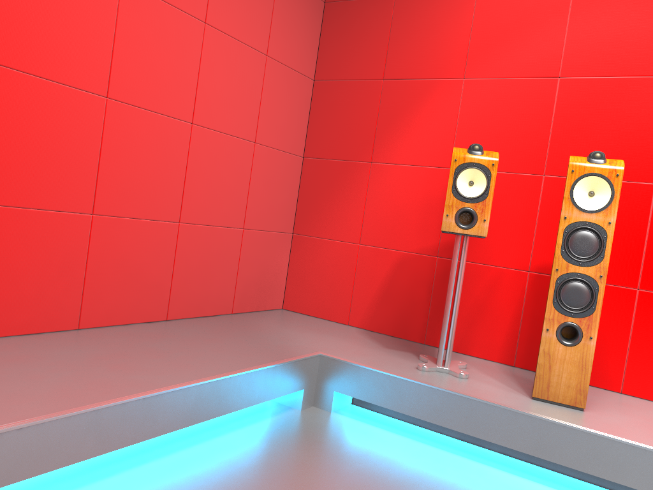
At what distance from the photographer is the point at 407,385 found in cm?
240

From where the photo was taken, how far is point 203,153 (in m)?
2.92

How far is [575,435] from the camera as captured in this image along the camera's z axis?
205 centimetres

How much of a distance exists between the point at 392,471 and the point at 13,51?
2.05 metres

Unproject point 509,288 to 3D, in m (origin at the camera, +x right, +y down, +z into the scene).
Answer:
(0.96, 0.23, 2.96)

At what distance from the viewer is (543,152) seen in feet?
9.52

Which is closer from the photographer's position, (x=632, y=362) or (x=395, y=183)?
(x=632, y=362)

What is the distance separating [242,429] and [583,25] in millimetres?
2509

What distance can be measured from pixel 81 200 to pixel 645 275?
255cm

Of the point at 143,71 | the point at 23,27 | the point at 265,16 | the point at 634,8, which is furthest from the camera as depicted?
the point at 265,16

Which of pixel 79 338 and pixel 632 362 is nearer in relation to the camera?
pixel 79 338

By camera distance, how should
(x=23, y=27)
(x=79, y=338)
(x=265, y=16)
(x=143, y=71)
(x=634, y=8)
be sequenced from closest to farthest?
1. (x=23, y=27)
2. (x=79, y=338)
3. (x=143, y=71)
4. (x=634, y=8)
5. (x=265, y=16)

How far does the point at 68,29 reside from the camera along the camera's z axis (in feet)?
7.25

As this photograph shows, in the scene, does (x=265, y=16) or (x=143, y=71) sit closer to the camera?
(x=143, y=71)

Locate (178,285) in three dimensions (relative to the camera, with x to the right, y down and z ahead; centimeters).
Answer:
(-76, 21, 290)

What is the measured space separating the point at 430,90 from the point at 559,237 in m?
1.30

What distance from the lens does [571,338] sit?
93.0 inches

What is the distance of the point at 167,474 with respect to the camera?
179 centimetres

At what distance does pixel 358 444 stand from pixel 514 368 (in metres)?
1.07

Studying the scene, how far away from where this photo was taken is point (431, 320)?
3180 millimetres

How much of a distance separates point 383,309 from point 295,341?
73cm

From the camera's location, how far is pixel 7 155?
208 centimetres

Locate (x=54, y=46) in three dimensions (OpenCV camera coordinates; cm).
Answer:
(-105, -76, 217)
